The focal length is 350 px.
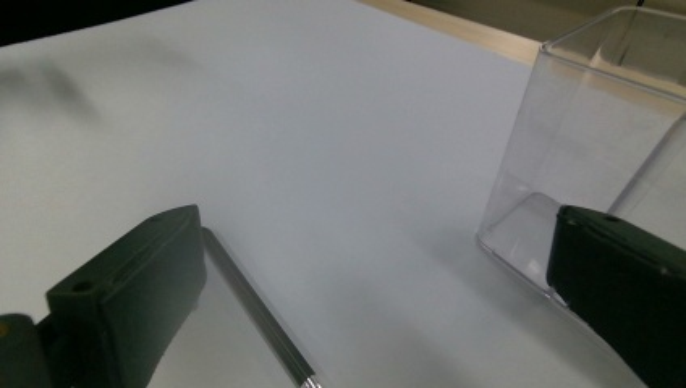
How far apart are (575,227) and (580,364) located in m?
0.094

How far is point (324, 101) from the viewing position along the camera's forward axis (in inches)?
11.32

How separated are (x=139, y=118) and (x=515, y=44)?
38.5 centimetres

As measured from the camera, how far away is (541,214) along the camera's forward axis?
14.1 cm

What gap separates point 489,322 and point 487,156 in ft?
0.380

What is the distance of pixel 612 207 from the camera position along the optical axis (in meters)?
0.115

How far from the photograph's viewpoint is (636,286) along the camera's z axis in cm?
6.4

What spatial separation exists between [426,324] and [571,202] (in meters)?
0.076

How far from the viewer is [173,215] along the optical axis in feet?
0.254

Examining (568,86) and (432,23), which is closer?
(568,86)

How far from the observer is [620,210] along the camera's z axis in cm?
11.3

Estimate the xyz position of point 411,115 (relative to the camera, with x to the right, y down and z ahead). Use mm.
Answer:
(53, -59, 267)

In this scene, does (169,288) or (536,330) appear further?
(536,330)

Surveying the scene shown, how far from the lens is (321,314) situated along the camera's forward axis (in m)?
0.158

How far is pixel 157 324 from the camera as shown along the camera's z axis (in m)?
0.066

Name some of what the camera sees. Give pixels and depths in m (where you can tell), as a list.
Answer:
- clear box (599, 138)
- pen (258, 317): 0.158 m

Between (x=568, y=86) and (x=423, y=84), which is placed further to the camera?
(x=423, y=84)

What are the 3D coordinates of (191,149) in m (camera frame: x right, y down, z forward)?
(-0.107, -0.031, 0.251)
